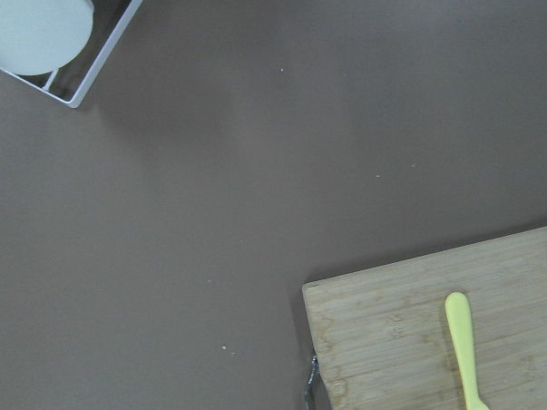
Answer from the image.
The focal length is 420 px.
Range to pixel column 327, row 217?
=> 39.2cm
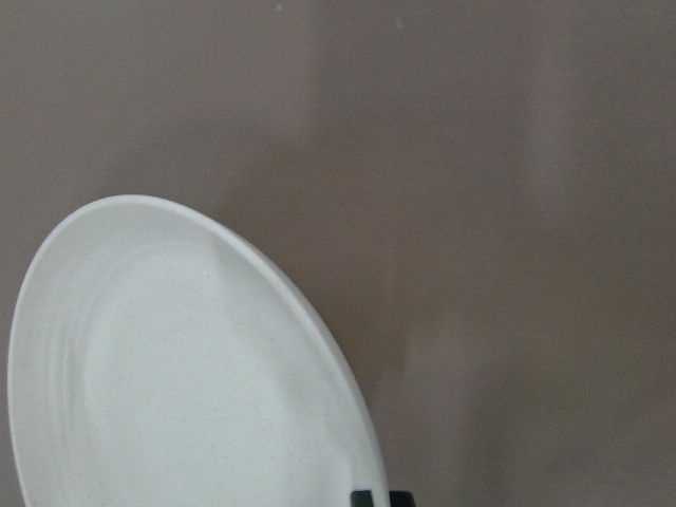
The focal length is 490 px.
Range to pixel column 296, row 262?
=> 22.0cm
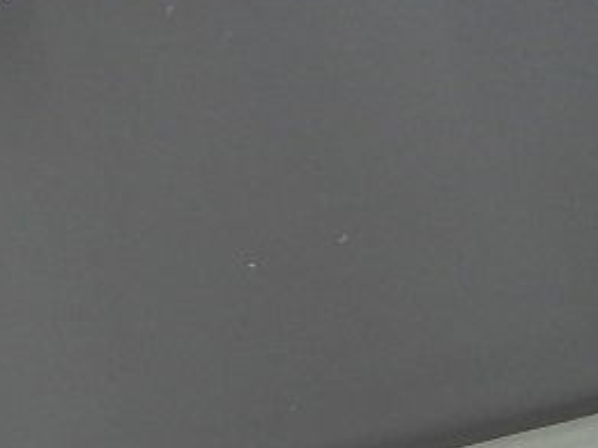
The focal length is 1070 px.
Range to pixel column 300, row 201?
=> 40.3cm
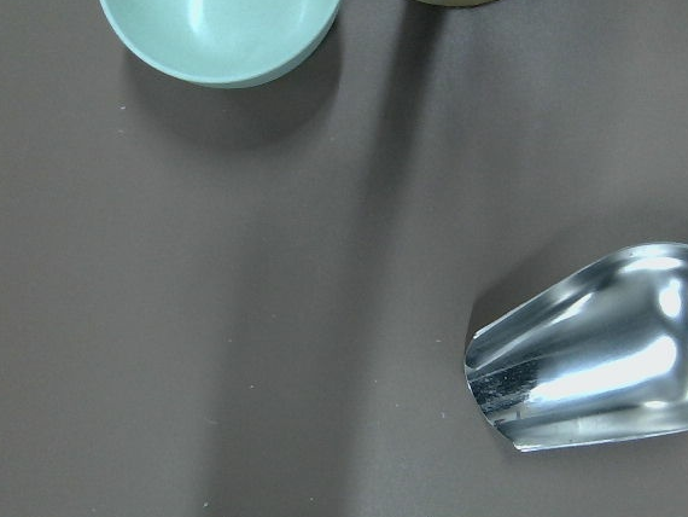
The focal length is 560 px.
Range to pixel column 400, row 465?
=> 32.7cm
